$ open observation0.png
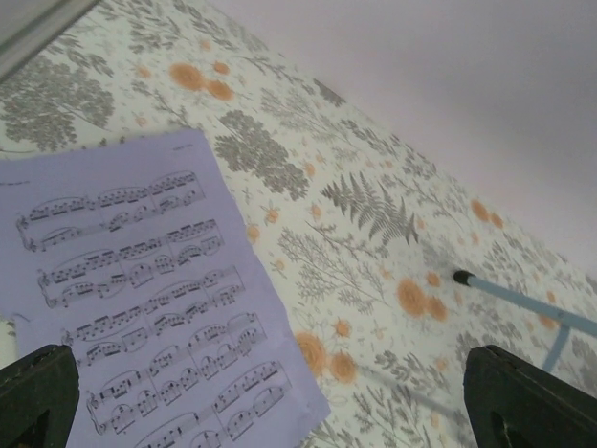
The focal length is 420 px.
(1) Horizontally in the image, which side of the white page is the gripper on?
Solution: Right.
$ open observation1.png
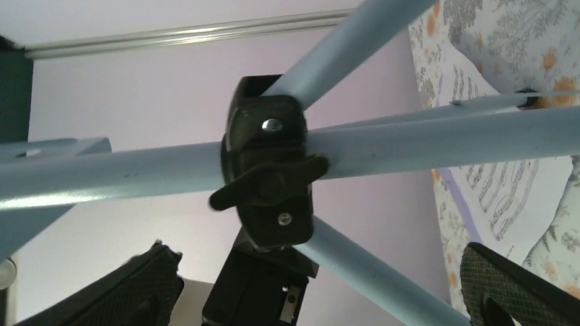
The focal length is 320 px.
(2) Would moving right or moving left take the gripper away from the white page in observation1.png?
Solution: Left.
